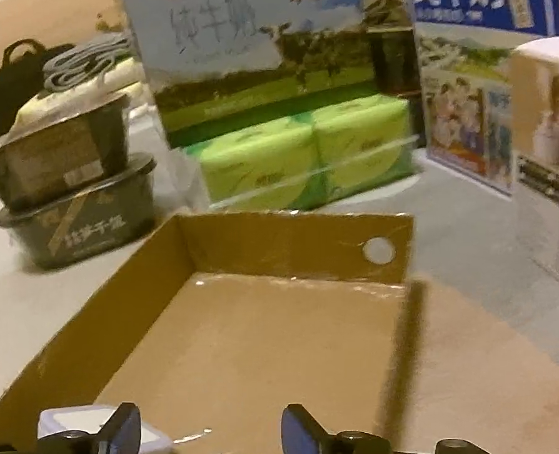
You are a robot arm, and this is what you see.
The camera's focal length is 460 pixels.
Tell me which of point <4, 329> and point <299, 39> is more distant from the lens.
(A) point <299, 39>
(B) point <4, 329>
(A)
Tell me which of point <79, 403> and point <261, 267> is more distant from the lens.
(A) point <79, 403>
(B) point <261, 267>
(B)
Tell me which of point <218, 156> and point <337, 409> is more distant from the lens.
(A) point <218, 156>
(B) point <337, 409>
(A)
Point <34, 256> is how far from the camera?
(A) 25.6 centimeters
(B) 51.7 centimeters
(B)
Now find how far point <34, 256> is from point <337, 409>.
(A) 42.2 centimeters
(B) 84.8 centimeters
(A)
